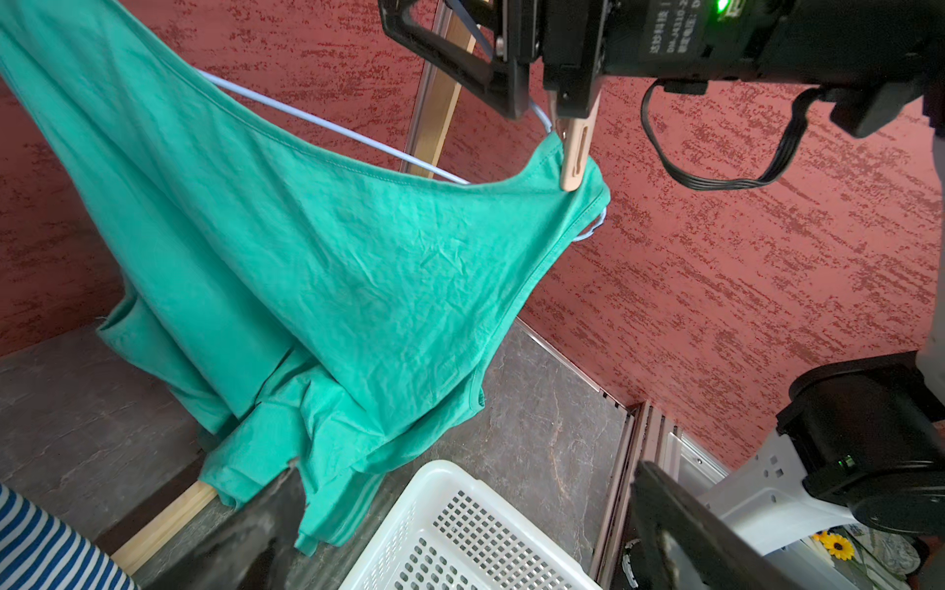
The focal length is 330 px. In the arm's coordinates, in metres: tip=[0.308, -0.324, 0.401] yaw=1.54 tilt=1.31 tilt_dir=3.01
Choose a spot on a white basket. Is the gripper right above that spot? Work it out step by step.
White basket: pixel (454, 539)
Going straight down, the gripper lands: below the image
Offset right in the image ≈ 0.119 m
Offset up in the image ≈ 0.070 m
Image right, in the arm's axes = (cos(yaw), sin(yaw)) = (cos(1.54), sin(1.54)) = (0.031, 1.000)
Image up, in the arm's axes = (-sin(yaw), cos(yaw)) = (-1.000, 0.031)
Move = offset right × image right + offset up × image up = 0.119 × (0.031, 1.000) + 0.070 × (-1.000, 0.031) = (-0.066, 0.121) m
New position = tip + move = (0.308, -0.324) + (-0.066, 0.121) = (0.242, -0.203) m
Length of the move = √((-0.066)² + 0.121²) = 0.138 m
Lined up (within 0.02 m)? 0.138 ≥ 0.02, so no
